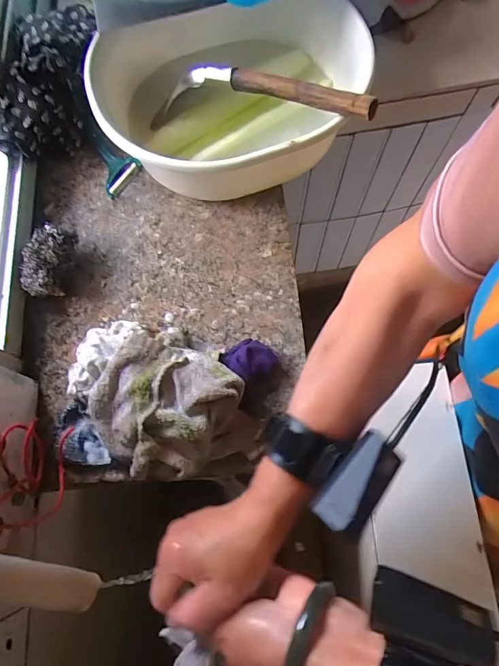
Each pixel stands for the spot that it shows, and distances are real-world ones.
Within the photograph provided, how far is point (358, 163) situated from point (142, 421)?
0.597 metres

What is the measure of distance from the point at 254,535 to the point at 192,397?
148mm

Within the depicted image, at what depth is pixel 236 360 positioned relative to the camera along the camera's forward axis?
44.9 cm

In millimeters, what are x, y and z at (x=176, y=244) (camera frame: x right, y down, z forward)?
(-92, -112, 532)

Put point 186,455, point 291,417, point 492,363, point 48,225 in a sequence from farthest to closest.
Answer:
point 48,225
point 186,455
point 291,417
point 492,363

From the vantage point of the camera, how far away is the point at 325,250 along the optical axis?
102.3cm

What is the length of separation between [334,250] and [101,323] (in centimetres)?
68.1

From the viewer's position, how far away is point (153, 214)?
0.547 metres

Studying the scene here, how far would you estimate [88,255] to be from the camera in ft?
1.739

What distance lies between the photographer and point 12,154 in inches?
21.00

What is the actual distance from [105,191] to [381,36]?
0.467 metres

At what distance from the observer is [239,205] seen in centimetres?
54.4

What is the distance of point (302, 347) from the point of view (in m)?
0.481

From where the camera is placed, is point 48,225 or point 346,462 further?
point 48,225

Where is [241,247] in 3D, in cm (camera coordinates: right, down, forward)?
(-1.0, -10.7, 52.5)

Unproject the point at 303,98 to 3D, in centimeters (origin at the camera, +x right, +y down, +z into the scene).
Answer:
(5.7, -24.5, 44.0)

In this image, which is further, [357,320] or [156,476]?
[156,476]

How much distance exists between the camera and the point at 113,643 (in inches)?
23.38

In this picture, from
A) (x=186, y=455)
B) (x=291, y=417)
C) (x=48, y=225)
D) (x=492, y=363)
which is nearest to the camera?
(x=492, y=363)

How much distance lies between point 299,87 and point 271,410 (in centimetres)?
34.3

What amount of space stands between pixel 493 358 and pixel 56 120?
571 millimetres

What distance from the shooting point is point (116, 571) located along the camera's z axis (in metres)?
0.526
